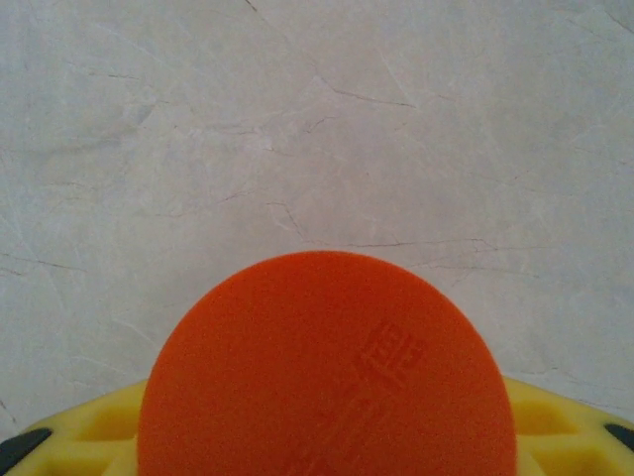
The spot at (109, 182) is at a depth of one hundred seventy-two millimetres.
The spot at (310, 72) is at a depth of one hundred seventy-six millimetres.
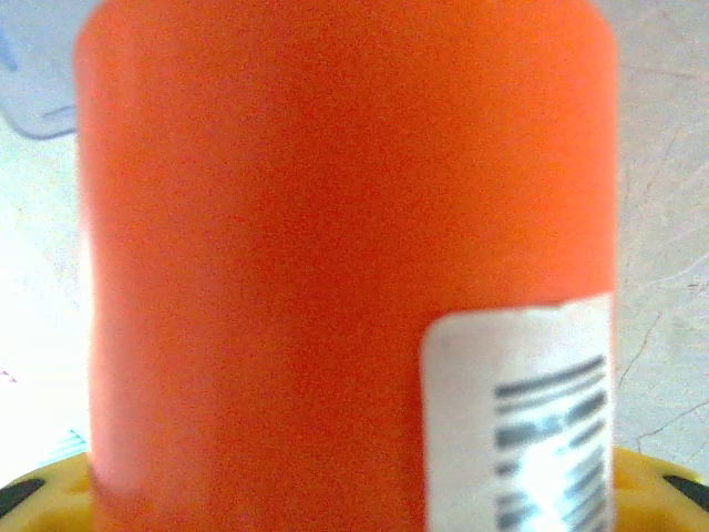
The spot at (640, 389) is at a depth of one hundred twenty-six millimetres.
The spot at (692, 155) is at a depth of eighty-one millimetres.
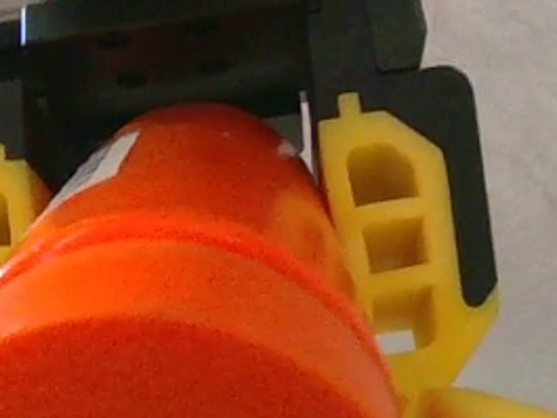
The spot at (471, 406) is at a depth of ninety-two millimetres.
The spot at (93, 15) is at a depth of one hundred forty-four millimetres.
